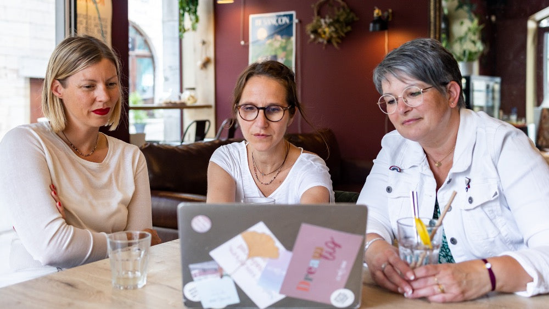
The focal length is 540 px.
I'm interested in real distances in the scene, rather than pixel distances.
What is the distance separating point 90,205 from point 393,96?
106 centimetres

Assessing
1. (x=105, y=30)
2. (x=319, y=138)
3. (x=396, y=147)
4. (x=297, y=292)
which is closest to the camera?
(x=297, y=292)

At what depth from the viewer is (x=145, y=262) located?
124cm

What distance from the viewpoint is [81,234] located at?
5.54 feet

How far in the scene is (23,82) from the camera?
12.8 ft

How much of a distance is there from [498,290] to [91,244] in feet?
3.86

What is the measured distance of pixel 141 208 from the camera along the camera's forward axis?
6.59 ft

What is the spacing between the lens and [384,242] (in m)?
1.41

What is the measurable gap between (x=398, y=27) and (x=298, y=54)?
1.25 metres

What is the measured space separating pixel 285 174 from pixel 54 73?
87 centimetres

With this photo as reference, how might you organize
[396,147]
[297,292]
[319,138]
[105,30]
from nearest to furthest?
[297,292] < [396,147] < [105,30] < [319,138]

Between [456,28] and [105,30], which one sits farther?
[456,28]

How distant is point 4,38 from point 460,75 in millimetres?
3283

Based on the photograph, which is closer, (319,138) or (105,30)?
(105,30)

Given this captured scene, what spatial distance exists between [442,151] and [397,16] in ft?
14.8

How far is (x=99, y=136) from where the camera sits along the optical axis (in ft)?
6.73

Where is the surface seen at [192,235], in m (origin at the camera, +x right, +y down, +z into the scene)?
(-0.15, 0.15, 1.02)

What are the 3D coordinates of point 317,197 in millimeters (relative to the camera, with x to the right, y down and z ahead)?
(136, 137, 1717)

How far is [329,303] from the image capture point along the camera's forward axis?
105cm

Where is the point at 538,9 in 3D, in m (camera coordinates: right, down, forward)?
(2.60, -1.43, 5.36)

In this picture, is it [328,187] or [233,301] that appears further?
[328,187]

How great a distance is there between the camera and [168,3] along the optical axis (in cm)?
724

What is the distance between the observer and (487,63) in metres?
5.59
